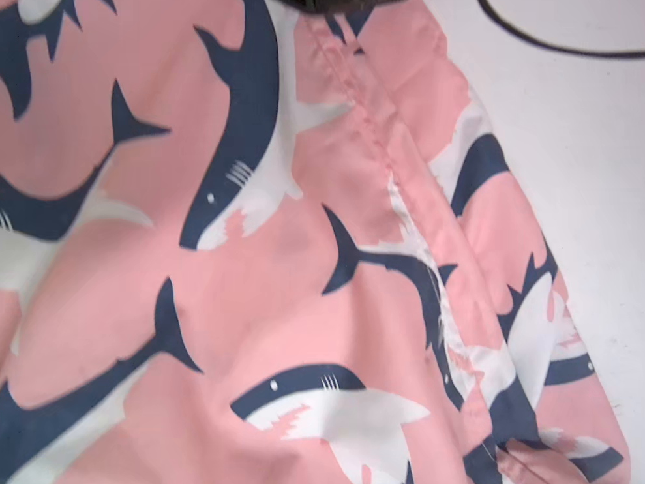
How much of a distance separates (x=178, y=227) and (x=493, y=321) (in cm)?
18.1

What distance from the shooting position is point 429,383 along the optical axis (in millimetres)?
231

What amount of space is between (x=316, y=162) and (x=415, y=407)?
13.2 cm

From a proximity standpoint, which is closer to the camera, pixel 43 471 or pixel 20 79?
pixel 43 471

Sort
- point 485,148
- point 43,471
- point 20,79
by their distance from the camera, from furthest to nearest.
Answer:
1. point 485,148
2. point 20,79
3. point 43,471

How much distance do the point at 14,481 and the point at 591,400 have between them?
0.33 metres

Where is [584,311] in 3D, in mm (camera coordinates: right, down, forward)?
(167, 43, 287)

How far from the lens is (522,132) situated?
280 millimetres

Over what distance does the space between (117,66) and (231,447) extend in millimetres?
198

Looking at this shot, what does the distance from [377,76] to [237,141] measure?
0.08 meters

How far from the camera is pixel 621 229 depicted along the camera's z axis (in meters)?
0.29

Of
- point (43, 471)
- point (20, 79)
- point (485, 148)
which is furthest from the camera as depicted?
point (485, 148)

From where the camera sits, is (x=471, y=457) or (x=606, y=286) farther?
(x=606, y=286)

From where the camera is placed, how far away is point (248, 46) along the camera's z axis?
23.8cm

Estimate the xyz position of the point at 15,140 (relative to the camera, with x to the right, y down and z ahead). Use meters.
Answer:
(-0.159, -0.049, 0.224)

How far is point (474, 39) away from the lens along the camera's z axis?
0.28 metres

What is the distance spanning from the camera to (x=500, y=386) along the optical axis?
0.26m

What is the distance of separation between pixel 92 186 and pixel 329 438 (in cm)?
17.7

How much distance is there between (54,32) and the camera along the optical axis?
0.23 metres

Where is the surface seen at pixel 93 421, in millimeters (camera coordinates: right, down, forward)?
(-115, 85, 208)

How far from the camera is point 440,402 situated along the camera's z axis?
0.23 meters

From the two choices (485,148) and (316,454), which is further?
(485,148)

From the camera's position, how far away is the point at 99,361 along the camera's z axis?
21.2cm
